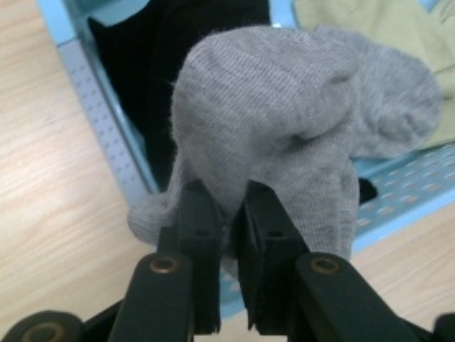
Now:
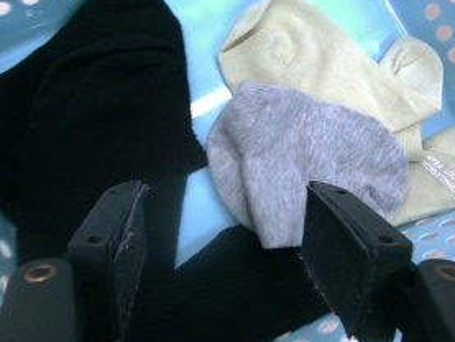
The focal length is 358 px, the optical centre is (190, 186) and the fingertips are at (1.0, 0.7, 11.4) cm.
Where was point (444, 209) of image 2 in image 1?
out of view
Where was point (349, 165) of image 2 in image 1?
[393, 97]
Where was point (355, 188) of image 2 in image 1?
[396, 116]
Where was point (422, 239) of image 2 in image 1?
[446, 156]
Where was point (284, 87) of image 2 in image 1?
[350, 31]
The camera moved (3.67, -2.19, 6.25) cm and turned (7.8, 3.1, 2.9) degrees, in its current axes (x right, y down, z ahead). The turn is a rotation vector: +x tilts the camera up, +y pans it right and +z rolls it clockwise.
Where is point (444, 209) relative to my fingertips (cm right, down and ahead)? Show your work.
Same point in image 1: out of view, so can't triangulate
Depth by eye ≈ 18.9 cm
Right of the camera = (x - centre x) × depth / focal length = (444 - 190) × 18.9 / 358 = 13.4 cm
Down from the camera = (y - centre y) × depth / focal length = (209 - 186) × 18.9 / 358 = 1.2 cm
From the fingertips = (right, down, depth) - fingertips = (13.4, 1.2, 18.9) - (1.0, 0.7, 11.4) = (12.4, 0.5, 7.5) cm
Between the fingers? no
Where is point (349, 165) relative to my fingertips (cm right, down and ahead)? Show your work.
Same point in image 1: (393, 97)
Lens distortion: small
Corrected for the turn = (393, 97) rotated by (-7.8, -3.1, -2.9) degrees = (360, 140)
Disparity in y = 140 - 165 = -25 px
Pixels from centre = 140 - 186 = -46 px
Depth = (focal length × move down - pixels from centre × move ahead) / disparity = (358 × (-2.19) - (-46) × 6.25) / (-25) = (-784.02 - (-287.5)) / (-25) = -496.52 / (-25) = 19.9 cm
Right of the camera = (x - centre x) × depth / focal length = (349 - 190) × 19.9 / 358 = 8.8 cm
Down from the camera = (y - centre y) × depth / focal length = (165 - 186) × 19.9 / 358 = -1.2 cm
From the fingertips = (right, down, depth) - fingertips = (8.8, -1.2, 19.9) - (1.0, 0.7, 11.4) = (7.8, -1.9, 8.5) cm
Between the fingers? no
